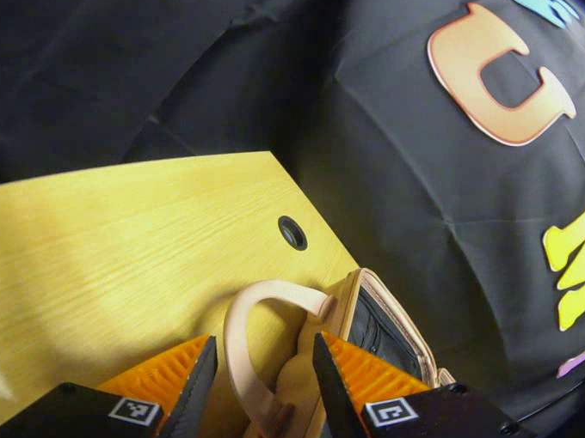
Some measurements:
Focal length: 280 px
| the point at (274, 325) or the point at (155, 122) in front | the point at (274, 325) |
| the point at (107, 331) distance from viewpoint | 11.2 centimetres |
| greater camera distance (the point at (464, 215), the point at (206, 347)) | the point at (464, 215) |
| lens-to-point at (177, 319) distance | 15.4 centimetres |
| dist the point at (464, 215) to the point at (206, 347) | 42.9 centimetres |
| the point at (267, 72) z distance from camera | 40.5 centimetres |
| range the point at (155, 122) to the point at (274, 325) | 48.8 centimetres |
